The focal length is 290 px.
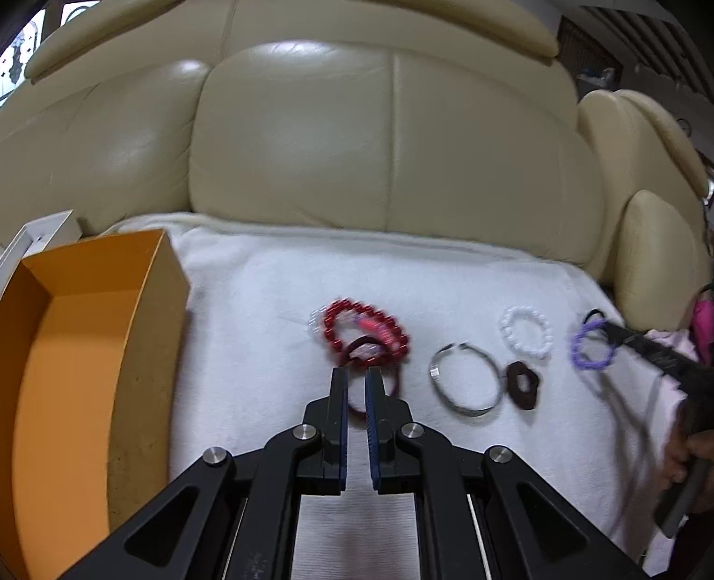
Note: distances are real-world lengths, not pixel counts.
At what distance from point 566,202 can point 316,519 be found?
1.577ft

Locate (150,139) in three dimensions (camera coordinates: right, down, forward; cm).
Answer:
(-26.2, -19.6, 25.9)

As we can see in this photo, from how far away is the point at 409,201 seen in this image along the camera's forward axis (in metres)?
0.296

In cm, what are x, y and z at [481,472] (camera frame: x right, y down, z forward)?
(3.4, 4.9, 6.1)

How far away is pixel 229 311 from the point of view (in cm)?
20.8

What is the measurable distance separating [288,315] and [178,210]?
239mm

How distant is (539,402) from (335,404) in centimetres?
19.8

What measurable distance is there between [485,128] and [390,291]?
0.792 ft

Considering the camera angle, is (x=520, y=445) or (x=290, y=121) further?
(x=290, y=121)

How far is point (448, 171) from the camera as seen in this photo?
291mm

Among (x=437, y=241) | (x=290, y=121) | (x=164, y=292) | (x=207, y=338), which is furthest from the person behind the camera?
(x=437, y=241)

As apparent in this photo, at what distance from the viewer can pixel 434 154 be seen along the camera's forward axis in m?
0.284

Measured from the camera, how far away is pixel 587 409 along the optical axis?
18.6cm

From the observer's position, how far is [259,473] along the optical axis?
2.19 inches

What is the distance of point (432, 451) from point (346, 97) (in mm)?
324

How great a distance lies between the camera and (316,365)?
188 mm

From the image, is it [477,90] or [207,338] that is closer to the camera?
[207,338]

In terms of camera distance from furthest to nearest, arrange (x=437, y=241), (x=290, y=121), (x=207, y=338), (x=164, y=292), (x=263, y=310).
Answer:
1. (x=437, y=241)
2. (x=290, y=121)
3. (x=263, y=310)
4. (x=207, y=338)
5. (x=164, y=292)

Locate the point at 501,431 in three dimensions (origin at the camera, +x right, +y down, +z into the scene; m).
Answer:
(0.104, 0.100, 0.168)

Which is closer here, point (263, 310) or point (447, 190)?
point (263, 310)

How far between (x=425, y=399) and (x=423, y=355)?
0.037 m

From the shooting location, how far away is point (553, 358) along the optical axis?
22.5 cm

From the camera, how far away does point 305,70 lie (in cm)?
26.2
